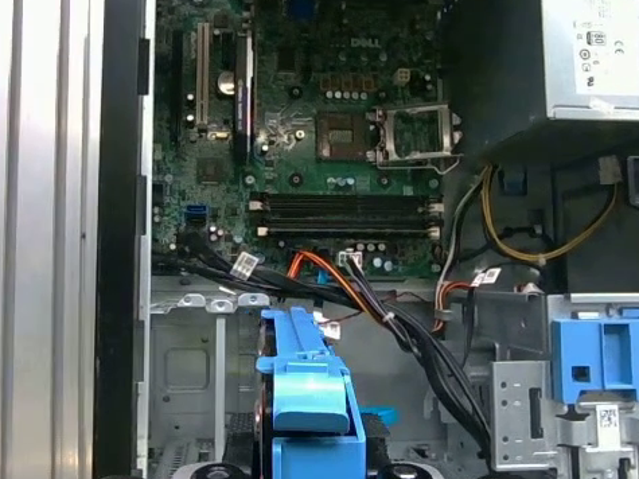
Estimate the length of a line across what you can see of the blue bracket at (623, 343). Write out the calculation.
True span ≈ 4.6 cm
Edge pixels: (623, 310), (625, 392)
Apparent span = √((625 − 623)² + (392 − 310)²) = 82 px
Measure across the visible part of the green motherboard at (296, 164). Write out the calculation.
True span ≈ 20.8 cm
Edge pixels: (291, 256), (305, 15)
Apparent span = √((305 − 291)² + (256 − 15)²) = 241 px
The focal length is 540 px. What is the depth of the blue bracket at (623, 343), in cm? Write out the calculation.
Depth = focal length × true span ÷ apparent span = 540 × 4.6 ÷ 82 = 30.3 cm
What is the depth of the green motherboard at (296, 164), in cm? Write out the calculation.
Depth = focal length × true span ÷ apparent span = 540 × 20.8 ÷ 241 = 46.6 cm
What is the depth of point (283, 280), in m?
0.369
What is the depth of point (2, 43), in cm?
45.3
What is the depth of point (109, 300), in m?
0.271
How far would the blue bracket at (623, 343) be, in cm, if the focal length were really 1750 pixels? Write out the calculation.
Depth = focal length × true span ÷ apparent span = 1750 × 4.6 ÷ 82 = 98.2 cm
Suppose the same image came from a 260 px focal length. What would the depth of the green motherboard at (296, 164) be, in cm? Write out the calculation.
Depth = focal length × true span ÷ apparent span = 260 × 20.8 ÷ 241 = 22.4 cm
